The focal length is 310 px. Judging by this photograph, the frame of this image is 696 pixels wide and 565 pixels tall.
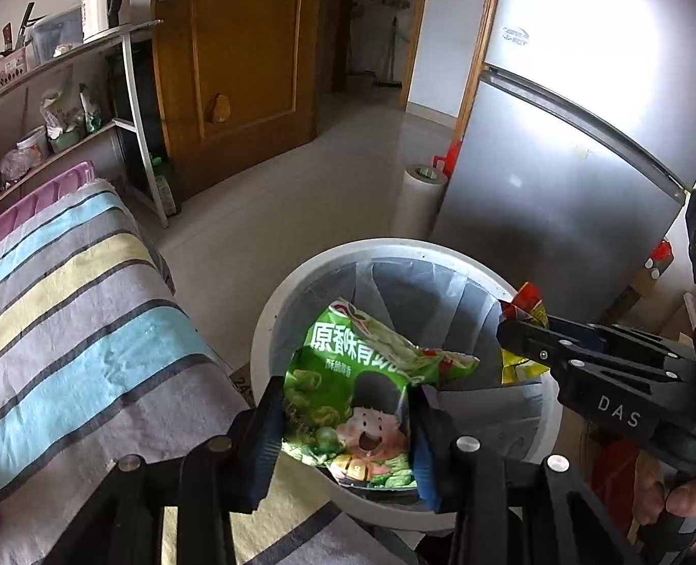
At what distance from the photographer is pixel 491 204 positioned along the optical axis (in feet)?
2.006

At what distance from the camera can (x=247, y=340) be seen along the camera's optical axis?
72.1 centimetres

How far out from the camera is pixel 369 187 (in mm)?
1267

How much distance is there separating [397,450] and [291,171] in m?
1.349

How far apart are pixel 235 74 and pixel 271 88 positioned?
0.208 metres

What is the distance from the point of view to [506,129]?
50.0 cm

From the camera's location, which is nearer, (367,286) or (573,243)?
(367,286)

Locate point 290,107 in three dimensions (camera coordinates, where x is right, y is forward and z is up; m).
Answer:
(-0.259, 1.271, 0.812)

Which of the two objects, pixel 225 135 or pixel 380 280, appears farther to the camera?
pixel 225 135

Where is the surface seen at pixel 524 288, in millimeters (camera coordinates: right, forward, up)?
(114, 181, -2)

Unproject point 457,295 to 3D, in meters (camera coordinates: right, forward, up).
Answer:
(0.109, 0.299, -0.012)

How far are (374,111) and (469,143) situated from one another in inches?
72.77

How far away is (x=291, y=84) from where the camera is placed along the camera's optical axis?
119.8cm

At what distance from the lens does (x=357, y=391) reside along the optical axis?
0.095 metres

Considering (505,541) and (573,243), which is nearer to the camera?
(505,541)

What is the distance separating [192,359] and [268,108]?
133.1cm

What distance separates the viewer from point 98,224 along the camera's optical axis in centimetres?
21.5

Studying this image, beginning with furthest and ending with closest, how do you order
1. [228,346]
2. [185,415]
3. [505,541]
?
[228,346], [185,415], [505,541]

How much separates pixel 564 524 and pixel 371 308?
0.282 meters

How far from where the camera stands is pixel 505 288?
10.38 inches

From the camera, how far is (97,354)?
13.6 cm

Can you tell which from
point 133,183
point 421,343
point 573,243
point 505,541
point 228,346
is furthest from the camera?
point 133,183

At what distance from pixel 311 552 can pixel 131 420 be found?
4.13 inches
